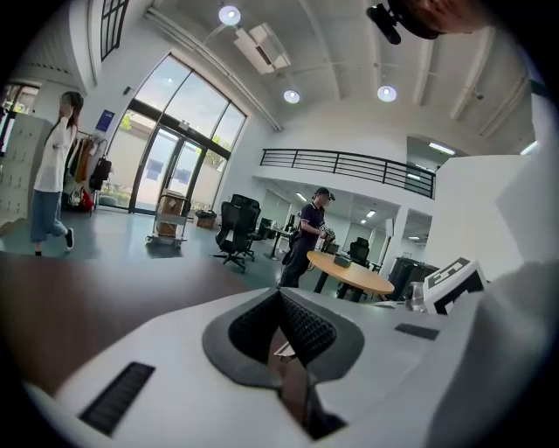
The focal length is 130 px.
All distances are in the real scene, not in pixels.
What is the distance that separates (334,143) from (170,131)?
16.997 ft

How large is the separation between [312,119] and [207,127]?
4011 millimetres

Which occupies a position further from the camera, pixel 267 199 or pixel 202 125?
pixel 267 199

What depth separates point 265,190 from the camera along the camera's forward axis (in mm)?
6490

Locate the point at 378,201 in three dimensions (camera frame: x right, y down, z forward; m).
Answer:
(3.116, -0.714, 3.567)

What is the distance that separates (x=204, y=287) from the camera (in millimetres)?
376

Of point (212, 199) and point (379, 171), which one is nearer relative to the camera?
point (379, 171)

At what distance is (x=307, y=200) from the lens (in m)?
7.164

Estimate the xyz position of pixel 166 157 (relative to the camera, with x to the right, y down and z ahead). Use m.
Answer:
(-3.158, -1.889, 2.816)

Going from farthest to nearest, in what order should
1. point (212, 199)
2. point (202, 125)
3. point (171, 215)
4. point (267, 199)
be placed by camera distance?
1. point (267, 199)
2. point (212, 199)
3. point (202, 125)
4. point (171, 215)

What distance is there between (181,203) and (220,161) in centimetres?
319.7

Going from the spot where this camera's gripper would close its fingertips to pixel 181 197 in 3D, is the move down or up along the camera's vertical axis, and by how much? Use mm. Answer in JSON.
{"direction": "up", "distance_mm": 491}

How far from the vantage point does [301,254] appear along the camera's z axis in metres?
1.782

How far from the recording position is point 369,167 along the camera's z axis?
11.501ft

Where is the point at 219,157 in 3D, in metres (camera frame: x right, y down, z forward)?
(-2.144, -2.430, 4.254)

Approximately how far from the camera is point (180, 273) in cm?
38.0

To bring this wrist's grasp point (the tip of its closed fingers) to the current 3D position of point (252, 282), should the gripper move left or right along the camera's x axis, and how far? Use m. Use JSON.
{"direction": "left", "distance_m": 0.423}

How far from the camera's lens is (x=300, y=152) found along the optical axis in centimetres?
469.2

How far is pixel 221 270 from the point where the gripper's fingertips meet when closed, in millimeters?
495

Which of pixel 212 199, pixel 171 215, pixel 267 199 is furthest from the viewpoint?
pixel 267 199

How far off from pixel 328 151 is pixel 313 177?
1101 millimetres

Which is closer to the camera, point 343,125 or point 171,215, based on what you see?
point 171,215

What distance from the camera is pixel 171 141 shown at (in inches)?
108.71

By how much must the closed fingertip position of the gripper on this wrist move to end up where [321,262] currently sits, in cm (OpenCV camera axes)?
(43.4, 33.7, 120.2)

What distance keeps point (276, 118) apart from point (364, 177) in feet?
15.369

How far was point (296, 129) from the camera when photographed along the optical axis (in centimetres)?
485.7

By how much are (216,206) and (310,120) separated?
5.124 m
